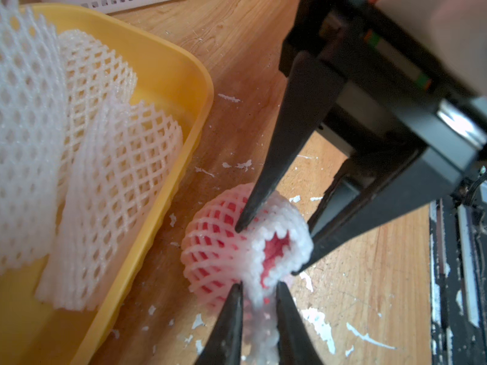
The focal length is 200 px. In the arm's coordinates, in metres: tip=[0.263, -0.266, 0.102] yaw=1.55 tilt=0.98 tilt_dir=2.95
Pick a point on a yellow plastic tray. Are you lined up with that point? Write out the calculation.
Yellow plastic tray: pixel (39, 336)
Spot straight below the gripper: (259, 292)
Gap right in the picture: about -0.122 m
Gap up in the picture: about -0.023 m
Picture right, in the arm's axes = (cos(yaw), sin(yaw)) = (cos(1.55), sin(1.55)) = (0.021, 1.000)
Picture up, in the arm's axes = (-sin(yaw), cos(yaw)) = (-1.000, 0.021)
Move = gap right * picture right + gap up * picture up = -0.122 * (0.021, 1.000) + (-0.023) * (-1.000, 0.021) = (0.020, -0.122) m
New position = tip + move = (0.263, -0.266) + (0.020, -0.122) = (0.283, -0.388) m
Distance to move = sqrt(0.020^2 + (-0.122)^2) = 0.124 m
Lined up (within 0.02 m)? 0.124 >= 0.02, so no
